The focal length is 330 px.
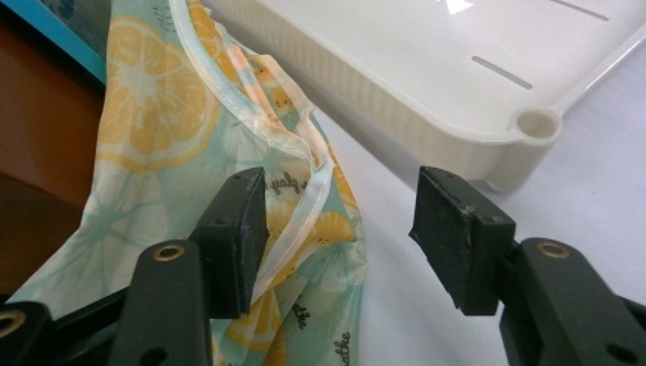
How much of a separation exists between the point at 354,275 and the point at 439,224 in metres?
0.061

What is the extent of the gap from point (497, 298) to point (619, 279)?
0.086 m

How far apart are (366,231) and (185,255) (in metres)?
0.101

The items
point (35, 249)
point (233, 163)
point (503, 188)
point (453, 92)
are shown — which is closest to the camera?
point (35, 249)

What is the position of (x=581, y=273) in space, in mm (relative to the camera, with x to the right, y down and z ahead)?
(48, 17, 60)

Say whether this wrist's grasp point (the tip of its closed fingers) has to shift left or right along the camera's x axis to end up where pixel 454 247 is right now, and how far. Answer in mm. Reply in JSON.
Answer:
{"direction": "right", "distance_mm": 24}

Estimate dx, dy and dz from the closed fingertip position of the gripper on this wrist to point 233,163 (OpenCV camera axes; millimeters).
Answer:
(-39, -13, 2)

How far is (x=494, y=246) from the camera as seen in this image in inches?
2.85

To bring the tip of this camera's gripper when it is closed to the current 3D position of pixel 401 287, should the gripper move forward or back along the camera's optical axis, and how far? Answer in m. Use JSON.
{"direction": "forward", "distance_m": 0.026}

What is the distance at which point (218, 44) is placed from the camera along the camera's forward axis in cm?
11.6

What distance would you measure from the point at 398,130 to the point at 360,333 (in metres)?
0.090

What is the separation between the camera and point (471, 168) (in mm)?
136

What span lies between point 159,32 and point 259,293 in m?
0.093

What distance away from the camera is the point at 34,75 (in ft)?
0.291

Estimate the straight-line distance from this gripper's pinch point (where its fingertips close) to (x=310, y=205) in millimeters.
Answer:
14

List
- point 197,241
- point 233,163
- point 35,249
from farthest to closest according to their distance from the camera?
point 233,163, point 35,249, point 197,241

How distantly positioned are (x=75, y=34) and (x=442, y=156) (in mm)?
136

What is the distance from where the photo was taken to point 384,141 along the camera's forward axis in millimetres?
175

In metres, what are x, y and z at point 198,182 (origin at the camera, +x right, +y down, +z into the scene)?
(-0.040, 0.000, 0.107)

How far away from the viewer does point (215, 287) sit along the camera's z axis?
2.76 inches

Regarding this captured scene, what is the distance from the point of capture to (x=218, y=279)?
70 millimetres

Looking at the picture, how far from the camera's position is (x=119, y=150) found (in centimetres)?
8.7

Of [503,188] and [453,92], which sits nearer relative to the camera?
[503,188]

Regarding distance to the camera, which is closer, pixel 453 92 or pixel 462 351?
pixel 462 351

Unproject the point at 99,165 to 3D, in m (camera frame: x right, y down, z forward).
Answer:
(-0.057, -0.004, 0.084)

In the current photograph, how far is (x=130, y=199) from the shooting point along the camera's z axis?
0.089 m
